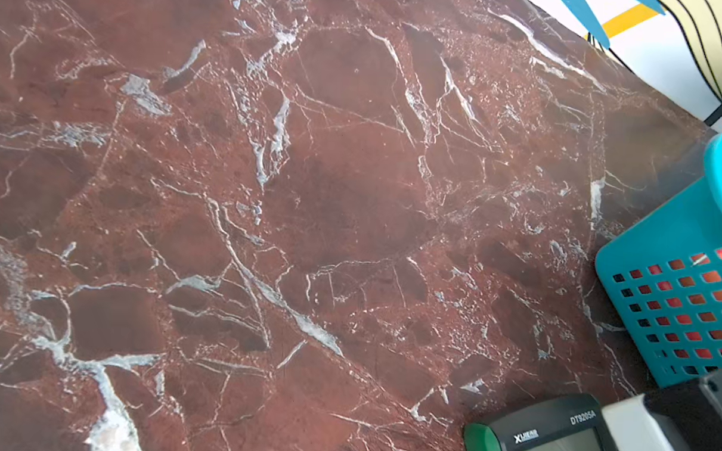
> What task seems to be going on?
Unclear, perhaps handling items on a table
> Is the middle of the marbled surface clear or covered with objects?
Clear
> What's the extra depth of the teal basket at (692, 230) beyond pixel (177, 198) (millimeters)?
approx. 44 millimeters
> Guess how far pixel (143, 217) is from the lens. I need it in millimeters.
approx. 208 millimeters
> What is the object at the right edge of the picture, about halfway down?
It is a teal plastic basket with rows of square holes.
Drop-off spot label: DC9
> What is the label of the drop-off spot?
DC9
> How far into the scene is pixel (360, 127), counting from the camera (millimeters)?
approx. 292 millimeters
